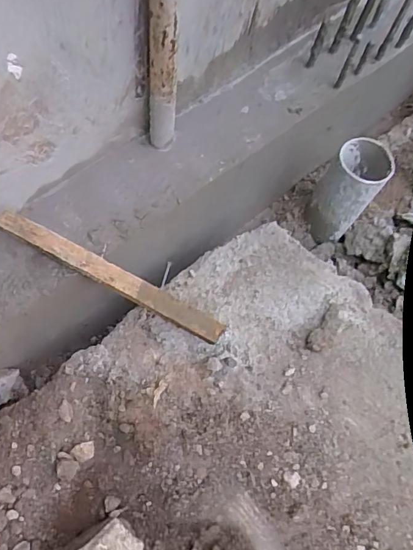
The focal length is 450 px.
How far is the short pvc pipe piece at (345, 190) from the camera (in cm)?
99.2
